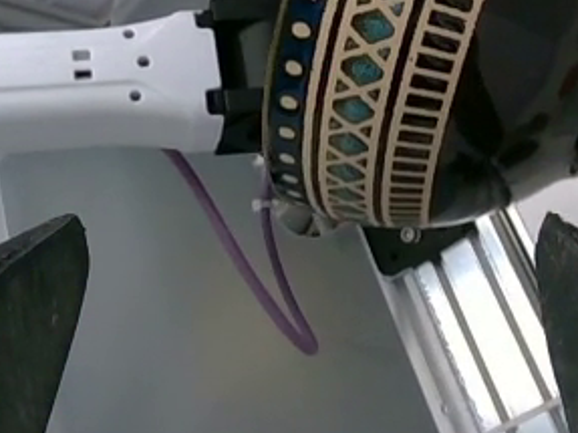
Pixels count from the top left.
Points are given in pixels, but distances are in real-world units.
how far pixel column 363, row 103 from pixel column 276, row 246
Answer:
around 43.6 centimeters
Work out how far pixel column 363, row 103 is from the camera's viewpoint.
Answer:
around 14.4 centimeters
How far does the camera sit from pixel column 456, row 379?
Answer:
around 46.7 centimeters
